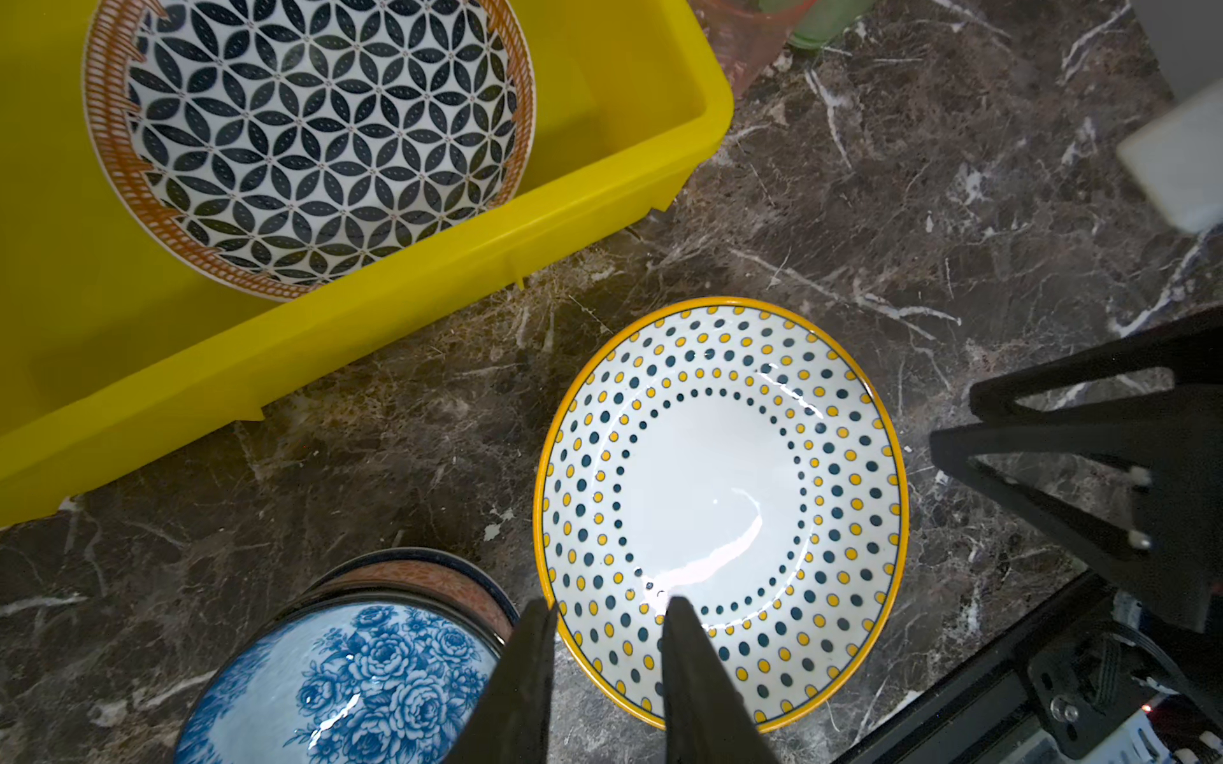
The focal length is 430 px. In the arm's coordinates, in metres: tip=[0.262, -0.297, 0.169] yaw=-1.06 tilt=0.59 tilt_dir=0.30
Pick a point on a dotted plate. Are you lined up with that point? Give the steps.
Dotted plate: at (720, 484)
Spot straight below the gripper: (567, 520)
Gap right in the image ≈ 0.089 m
Gap up in the image ≈ 0.013 m
Image right, in the arm's axes = (cos(yaw), sin(yaw)) = (cos(-1.06), sin(-1.06)) = (0.489, -0.872)
Image up, in the arm's axes = (-sin(yaw), cos(yaw)) = (0.872, 0.489)
Move = gap right × image right + gap up × image up = 0.089 × (0.489, -0.872) + 0.013 × (0.872, 0.489) = (0.055, -0.071) m
Goal = tip + move = (0.262, -0.297) + (0.055, -0.071) = (0.317, -0.368) m
Distance to move = √(0.055² + (-0.071)²) = 0.090 m
Lined up (within 0.02 m)? 0.090 ≥ 0.02, so no
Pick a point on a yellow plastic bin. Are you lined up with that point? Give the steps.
Yellow plastic bin: at (172, 370)
Spot straight below the gripper: (567, 520)
Gap right in the image ≈ -0.135 m
Gap up in the image ≈ 0.061 m
Image right, in the arm's axes = (cos(yaw), sin(yaw)) = (cos(-1.06), sin(-1.06)) = (0.489, -0.872)
Image up, in the arm's axes = (-sin(yaw), cos(yaw)) = (0.872, 0.489)
Move = gap right × image right + gap up × image up = -0.135 × (0.489, -0.872) + 0.061 × (0.872, 0.489) = (-0.013, 0.148) m
Goal = tip + move = (0.262, -0.297) + (-0.013, 0.148) = (0.249, -0.149) m
Distance to move = √((-0.013)² + 0.148²) = 0.149 m
Lined up (within 0.02 m)? 0.149 ≥ 0.02, so no
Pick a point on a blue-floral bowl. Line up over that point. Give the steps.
Blue-floral bowl: at (363, 680)
Spot straight below the gripper: (567, 520)
Gap right in the image ≈ -0.092 m
Gap up in the image ≈ -0.061 m
Image right, in the arm's axes = (cos(yaw), sin(yaw)) = (cos(-1.06), sin(-1.06)) = (0.489, -0.872)
Image up, in the arm's axes = (-sin(yaw), cos(yaw)) = (0.872, 0.489)
Move = gap right × image right + gap up × image up = -0.092 × (0.489, -0.872) + (-0.061) × (0.872, 0.489) = (-0.098, 0.050) m
Goal = tip + move = (0.262, -0.297) + (-0.098, 0.050) = (0.164, -0.247) m
Distance to move = √((-0.098)² + 0.050²) = 0.110 m
Lined up already (within 0.02 m)? 0.110 ≥ 0.02, so no
